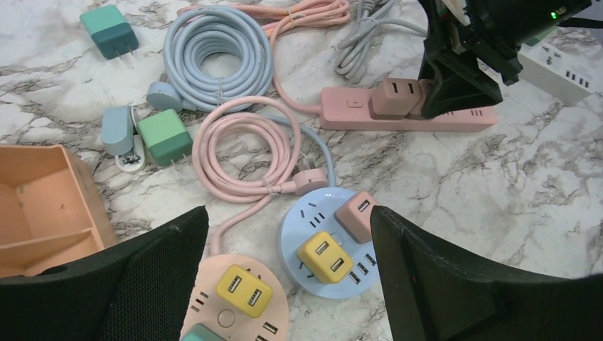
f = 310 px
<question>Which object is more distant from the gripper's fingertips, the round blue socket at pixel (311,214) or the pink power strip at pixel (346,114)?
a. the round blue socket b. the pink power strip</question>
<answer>b</answer>
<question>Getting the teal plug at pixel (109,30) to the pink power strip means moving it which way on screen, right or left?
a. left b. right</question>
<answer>b</answer>
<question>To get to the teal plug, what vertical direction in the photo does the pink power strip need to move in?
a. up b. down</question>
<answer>a</answer>
